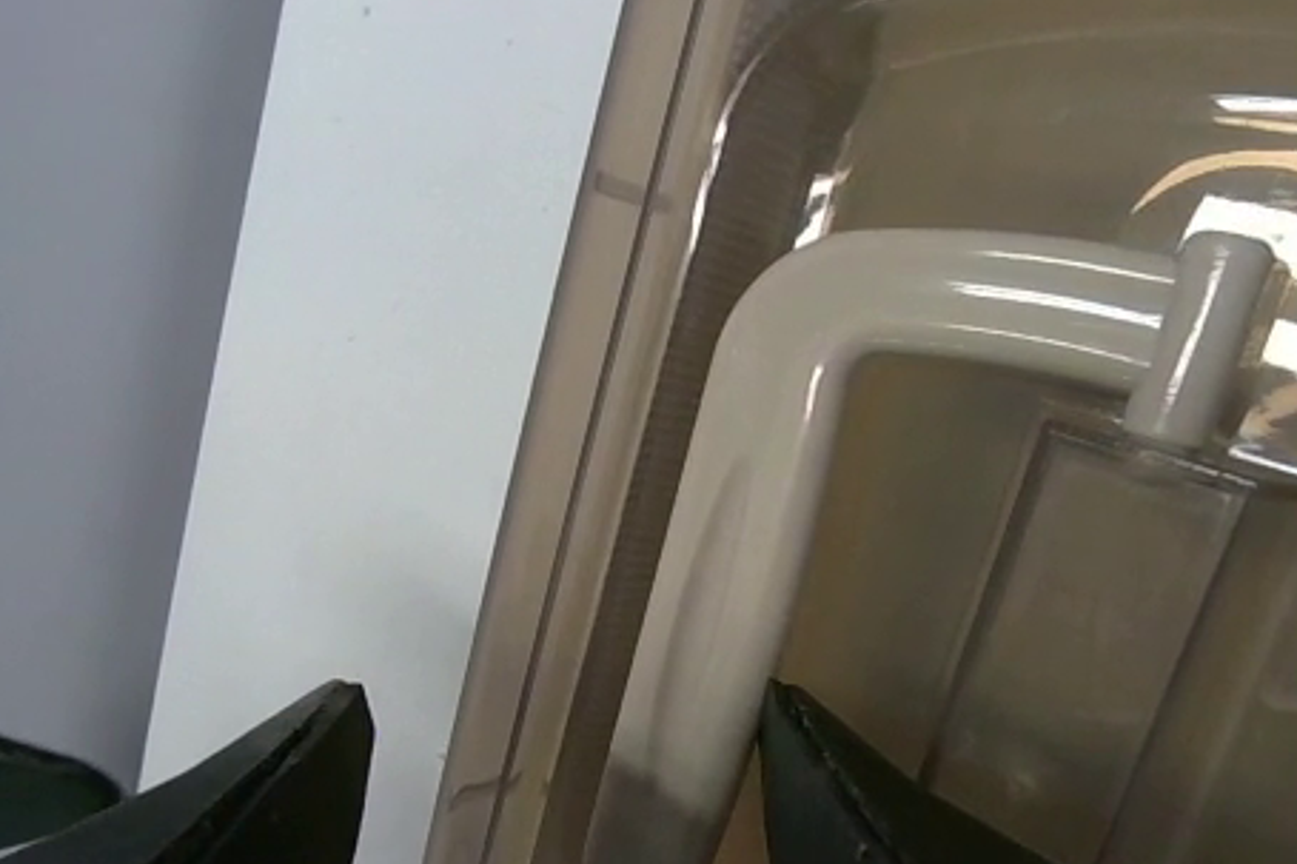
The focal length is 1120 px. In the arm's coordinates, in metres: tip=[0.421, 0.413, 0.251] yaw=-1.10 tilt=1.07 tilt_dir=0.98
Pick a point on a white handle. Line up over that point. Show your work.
White handle: at (1039, 306)
Where the gripper would land: (625, 704)
Offset right in the picture ≈ 0.058 m
Offset up in the picture ≈ 0.047 m
Picture right, in the arm's axes = (cos(yaw), sin(yaw)) = (cos(-1.10), sin(-1.10)) = (0.454, -0.891)
Picture up, in the arm's axes = (-sin(yaw), cos(yaw)) = (0.891, 0.454)
Move = offset right × picture right + offset up × picture up = 0.058 × (0.454, -0.891) + 0.047 × (0.891, 0.454) = (0.068, -0.030) m
New position = tip + move = (0.421, 0.413) + (0.068, -0.030) = (0.489, 0.383) m
Length of the move = √(0.068² + (-0.030)²) = 0.074 m
Already lined up (within 0.02 m)? 0.074 ≥ 0.02, so no
